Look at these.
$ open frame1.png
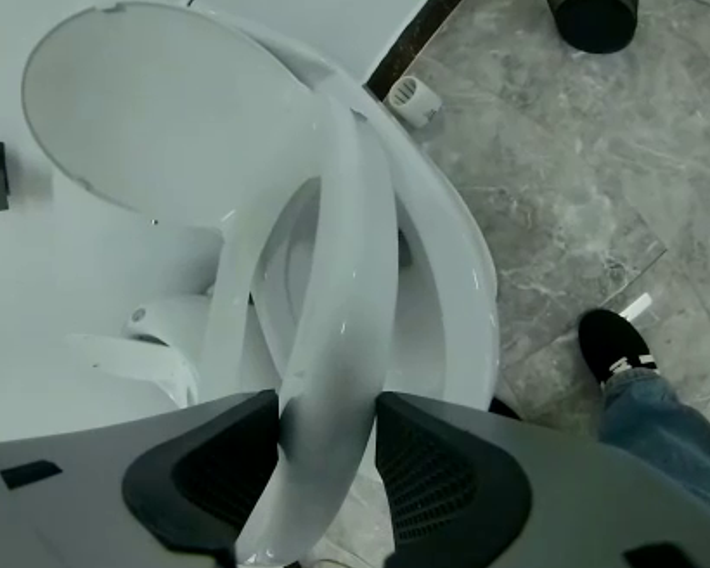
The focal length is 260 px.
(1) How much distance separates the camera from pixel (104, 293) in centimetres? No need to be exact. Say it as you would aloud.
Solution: eighty-two centimetres
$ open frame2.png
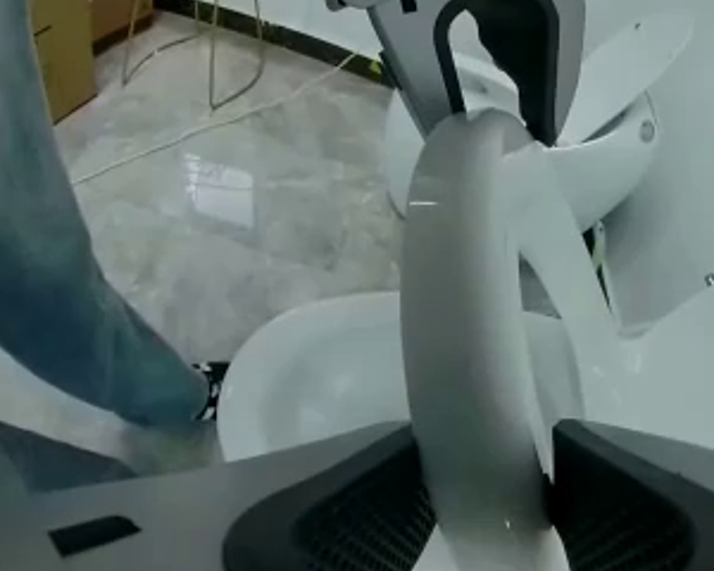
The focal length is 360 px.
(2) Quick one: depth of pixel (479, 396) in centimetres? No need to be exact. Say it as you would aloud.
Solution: nine centimetres
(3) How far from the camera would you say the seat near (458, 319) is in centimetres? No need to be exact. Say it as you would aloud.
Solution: ten centimetres
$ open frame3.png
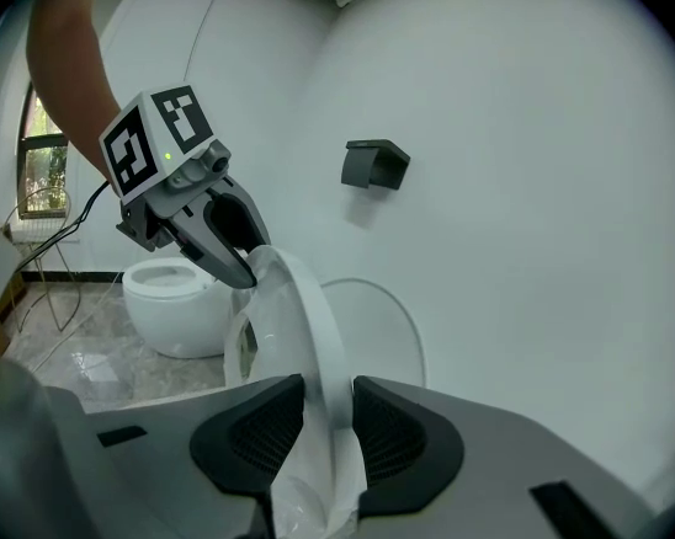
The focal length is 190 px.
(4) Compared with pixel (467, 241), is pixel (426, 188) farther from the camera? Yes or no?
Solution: yes
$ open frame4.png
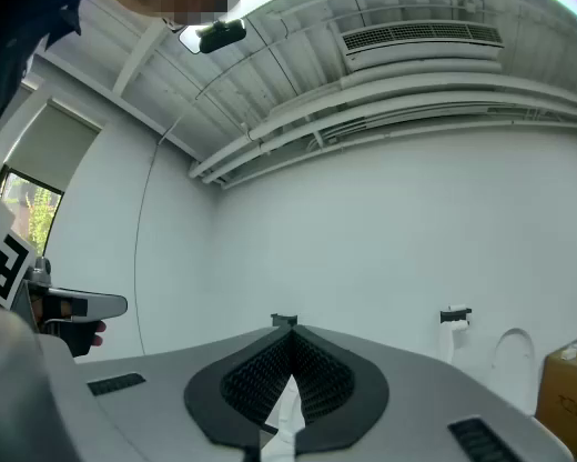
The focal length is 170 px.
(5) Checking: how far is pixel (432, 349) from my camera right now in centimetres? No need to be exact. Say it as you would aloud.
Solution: sixty-five centimetres
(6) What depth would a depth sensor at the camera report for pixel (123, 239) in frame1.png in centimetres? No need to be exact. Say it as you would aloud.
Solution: sixty-nine centimetres
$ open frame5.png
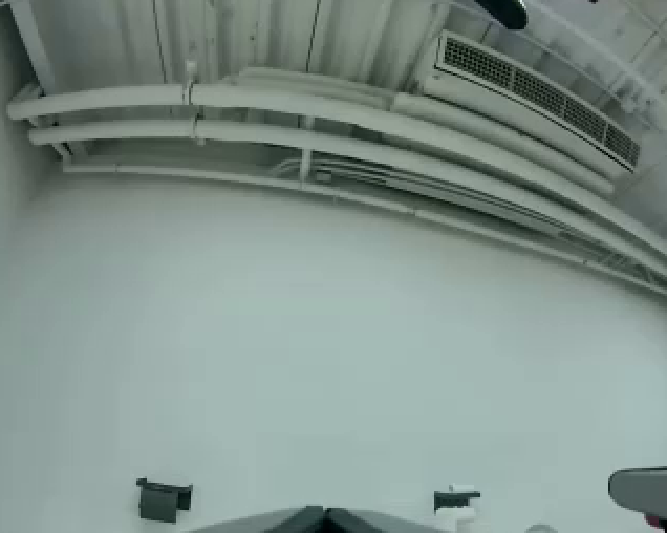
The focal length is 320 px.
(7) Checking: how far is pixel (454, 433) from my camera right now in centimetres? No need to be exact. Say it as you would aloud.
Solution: one hundred seventeen centimetres
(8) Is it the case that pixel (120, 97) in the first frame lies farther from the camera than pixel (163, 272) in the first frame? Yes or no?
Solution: no
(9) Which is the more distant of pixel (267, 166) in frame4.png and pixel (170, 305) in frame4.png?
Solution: pixel (267, 166) in frame4.png
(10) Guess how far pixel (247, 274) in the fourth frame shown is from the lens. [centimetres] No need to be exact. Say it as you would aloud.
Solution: one hundred forty-nine centimetres
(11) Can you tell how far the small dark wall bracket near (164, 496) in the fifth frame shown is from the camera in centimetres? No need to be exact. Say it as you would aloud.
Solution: seventy-five centimetres
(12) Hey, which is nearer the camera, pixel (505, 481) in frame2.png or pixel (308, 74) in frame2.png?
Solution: pixel (505, 481) in frame2.png
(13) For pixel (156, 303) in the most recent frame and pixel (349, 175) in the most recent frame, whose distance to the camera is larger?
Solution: pixel (349, 175) in the most recent frame
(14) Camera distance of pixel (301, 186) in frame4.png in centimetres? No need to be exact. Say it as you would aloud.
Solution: one hundred fifty-four centimetres
